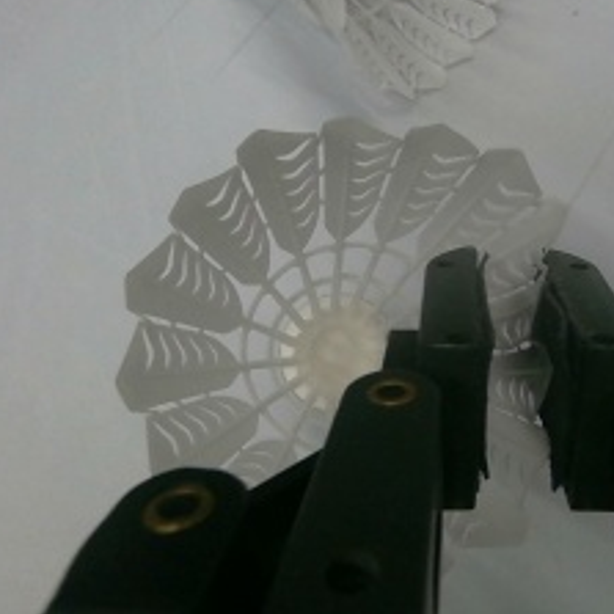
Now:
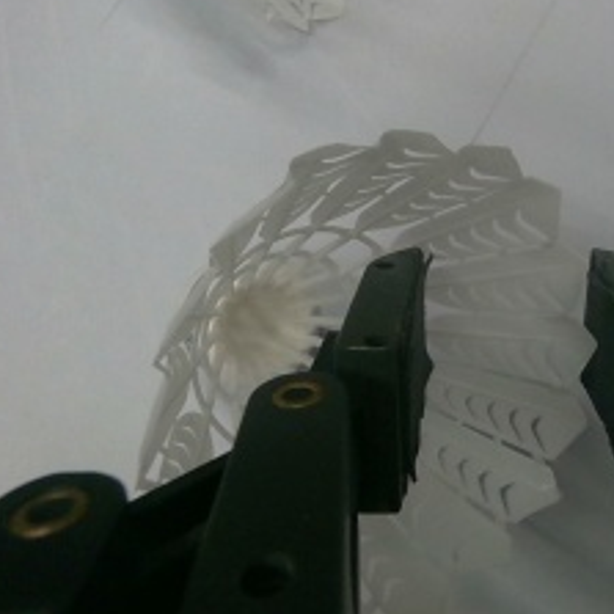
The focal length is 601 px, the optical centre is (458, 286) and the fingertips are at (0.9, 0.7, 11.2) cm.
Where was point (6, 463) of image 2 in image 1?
[120, 472]
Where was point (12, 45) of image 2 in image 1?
[133, 83]
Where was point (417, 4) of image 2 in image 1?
[513, 83]
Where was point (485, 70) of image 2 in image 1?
[574, 150]
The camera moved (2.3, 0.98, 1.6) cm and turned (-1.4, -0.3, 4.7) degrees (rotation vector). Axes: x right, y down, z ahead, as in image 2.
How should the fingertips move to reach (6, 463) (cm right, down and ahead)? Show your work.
In image 1: (120, 472)
Lens distortion: small
With the camera's turn undone = (120, 472) rotated by (1.4, 0.3, -4.7) degrees = (142, 482)
Parallax in x = 142 - 6 = 136 px
Pixels from centre = 142 - 458 = -316 px
Depth = (focal length × move right - pixels from centre × move ahead) / parallax = (601 × 2.3 - (-316) × 1.6) / 136 = (1382.3 - (-505.6)) / 136 = 1887.9 / 136 = 13.9 cm
Right of the camera ≈ -10.6 cm
Down from the camera ≈ 4.2 cm
From the fingertips = (right, down, depth) - fingertips = (-10.6, 4.2, 13.9) - (0.9, 0.7, 11.2) = (-11.5, 3.5, 2.7) cm
Between the fingers? no
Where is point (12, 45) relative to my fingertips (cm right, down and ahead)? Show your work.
In image 1: (133, 83)
Lens distortion: small
With the camera's turn undone = (133, 83) rotated by (1.4, 0.3, -4.7) degrees = (118, 95)
Parallax in x = 118 - 12 = 106 px
Pixels from centre = 118 - 458 = -340 px
Depth = (focal length × move right - pixels from centre × move ahead) / parallax = (601 × 2.3 - (-340) × 1.6) / 106 = (1382.3 - (-544)) / 106 = 1926.3 / 106 = 18.2 cm
Right of the camera ≈ -13.7 cm
Down from the camera ≈ -7.3 cm
From the fingertips = (right, down, depth) - fingertips = (-13.7, -7.3, 18.2) - (0.9, 0.7, 11.2) = (-14.6, -8.0, 7.0) cm
Between the fingers? no
